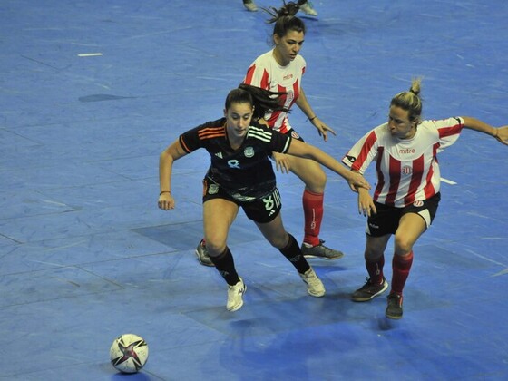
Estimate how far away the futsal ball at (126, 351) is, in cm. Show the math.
Edges: (129, 333), (129, 373)
Physical size ≈ 27.7 cm
Size in pixels = 373 − 333 = 40 px
Focal length ≈ 1970 px
Depth = focal length × physical size ÷ size in pixels = 1970 × 27.7 ÷ 40 = 1364.2 cm
